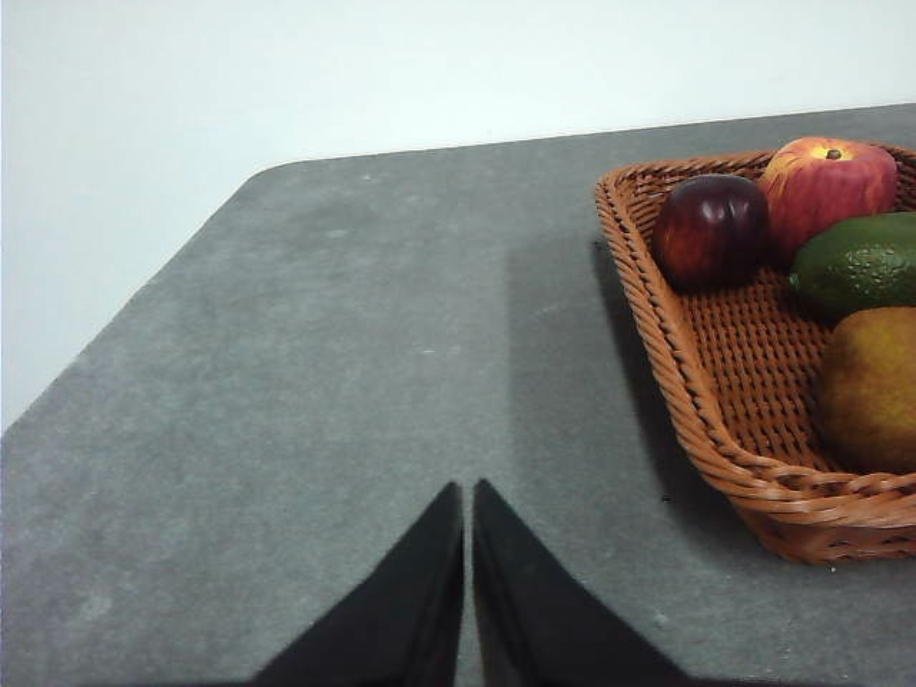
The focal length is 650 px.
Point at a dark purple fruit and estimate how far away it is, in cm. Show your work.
Position in the image: (712, 231)
Edges: (709, 175), (709, 289)
Span in the image = 289 − 175 = 114 px
Actual span ≈ 6.2 cm
Depth = focal length × actual span ÷ span in the image = 650 × 6.2 ÷ 114 = 35.4 cm
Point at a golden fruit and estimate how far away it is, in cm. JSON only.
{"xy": [869, 391], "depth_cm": 24.1}
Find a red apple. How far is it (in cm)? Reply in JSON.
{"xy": [830, 178], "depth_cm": 33.9}
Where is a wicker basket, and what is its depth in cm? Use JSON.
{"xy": [716, 431], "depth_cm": 20.9}
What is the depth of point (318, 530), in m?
0.269
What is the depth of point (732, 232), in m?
0.344
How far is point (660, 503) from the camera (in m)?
0.262
